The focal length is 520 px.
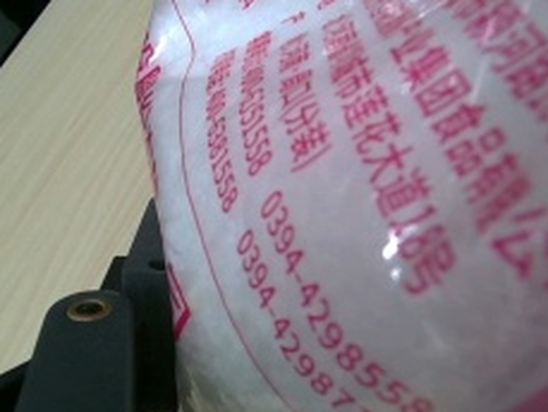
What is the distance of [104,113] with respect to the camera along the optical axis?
316 millimetres

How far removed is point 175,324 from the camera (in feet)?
0.262

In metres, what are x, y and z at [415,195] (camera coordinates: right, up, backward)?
(0.014, 0.001, -0.055)

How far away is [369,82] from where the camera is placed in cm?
6.2

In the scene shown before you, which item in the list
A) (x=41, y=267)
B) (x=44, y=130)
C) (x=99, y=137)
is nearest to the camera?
(x=41, y=267)

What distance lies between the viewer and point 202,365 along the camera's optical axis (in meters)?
0.074

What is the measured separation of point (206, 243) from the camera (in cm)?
7.2

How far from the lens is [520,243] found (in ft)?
0.158

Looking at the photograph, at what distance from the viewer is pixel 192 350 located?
7.5cm

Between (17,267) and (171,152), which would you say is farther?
(17,267)

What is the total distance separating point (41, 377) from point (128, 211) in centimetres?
20.4

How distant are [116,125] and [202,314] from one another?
251 millimetres

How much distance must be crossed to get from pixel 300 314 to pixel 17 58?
0.450 meters

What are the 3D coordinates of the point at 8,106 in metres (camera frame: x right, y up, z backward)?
(-0.207, 0.077, -0.394)

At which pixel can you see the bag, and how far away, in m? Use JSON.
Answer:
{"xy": [453, 183], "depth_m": 0.053}

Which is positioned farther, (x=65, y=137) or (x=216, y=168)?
(x=65, y=137)

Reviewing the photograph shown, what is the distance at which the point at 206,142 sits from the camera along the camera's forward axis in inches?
2.98
